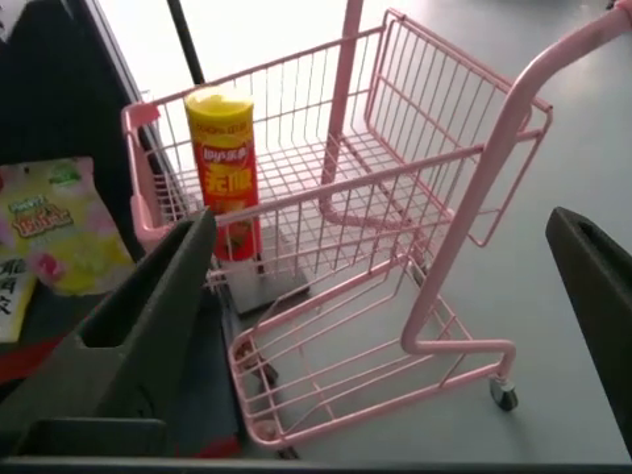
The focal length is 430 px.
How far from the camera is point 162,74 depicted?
233.3 centimetres

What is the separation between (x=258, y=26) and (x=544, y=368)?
2529 millimetres

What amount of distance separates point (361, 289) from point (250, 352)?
1.193ft

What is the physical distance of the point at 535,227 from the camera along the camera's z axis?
4.501 feet

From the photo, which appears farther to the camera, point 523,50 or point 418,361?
point 523,50

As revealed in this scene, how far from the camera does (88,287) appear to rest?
2.221ft

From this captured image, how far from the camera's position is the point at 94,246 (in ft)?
2.121

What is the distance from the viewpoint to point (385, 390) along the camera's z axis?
1.025 metres

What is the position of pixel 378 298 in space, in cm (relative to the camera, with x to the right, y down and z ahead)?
(17.8, 17.1, 122.4)

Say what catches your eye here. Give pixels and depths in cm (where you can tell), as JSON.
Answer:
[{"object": "cart", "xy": [453, 196]}, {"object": "can", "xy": [224, 165], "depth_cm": 48.0}]

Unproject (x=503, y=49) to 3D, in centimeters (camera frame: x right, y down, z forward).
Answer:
(110.2, -110.3, 248.7)

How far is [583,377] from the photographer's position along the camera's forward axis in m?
1.021

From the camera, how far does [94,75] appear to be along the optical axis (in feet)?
2.287

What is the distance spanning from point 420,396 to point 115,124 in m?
0.781

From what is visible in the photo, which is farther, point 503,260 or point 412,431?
point 503,260

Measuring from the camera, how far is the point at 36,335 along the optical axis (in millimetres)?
648

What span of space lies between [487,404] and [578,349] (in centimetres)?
29.6

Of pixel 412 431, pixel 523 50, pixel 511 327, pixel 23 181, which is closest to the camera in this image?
pixel 23 181
